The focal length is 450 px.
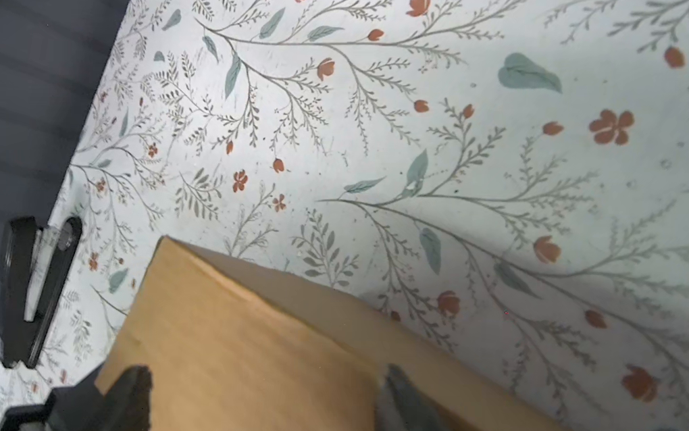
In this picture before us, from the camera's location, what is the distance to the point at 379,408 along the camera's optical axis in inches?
4.07

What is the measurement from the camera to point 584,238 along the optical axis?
0.764 ft

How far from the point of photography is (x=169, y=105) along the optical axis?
41.6 centimetres

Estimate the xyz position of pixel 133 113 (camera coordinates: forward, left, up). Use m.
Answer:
(0.446, 0.225, 0.101)

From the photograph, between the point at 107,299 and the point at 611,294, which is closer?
the point at 611,294

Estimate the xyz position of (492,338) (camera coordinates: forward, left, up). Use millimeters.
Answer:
(248, -67, -52)

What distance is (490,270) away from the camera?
25.2 cm

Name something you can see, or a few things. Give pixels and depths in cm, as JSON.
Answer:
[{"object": "panel", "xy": [271, 338], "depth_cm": 12.4}]

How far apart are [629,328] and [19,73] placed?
22.64 inches

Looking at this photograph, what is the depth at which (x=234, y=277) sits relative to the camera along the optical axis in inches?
5.48

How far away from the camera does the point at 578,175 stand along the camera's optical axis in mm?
236

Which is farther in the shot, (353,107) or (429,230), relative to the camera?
(353,107)

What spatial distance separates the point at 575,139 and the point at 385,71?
114mm

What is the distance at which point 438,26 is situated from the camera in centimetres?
28.1

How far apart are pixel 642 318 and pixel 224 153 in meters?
0.274

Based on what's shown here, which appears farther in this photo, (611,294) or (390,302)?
(390,302)

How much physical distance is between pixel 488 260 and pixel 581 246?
4.0 cm

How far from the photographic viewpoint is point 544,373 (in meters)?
0.236
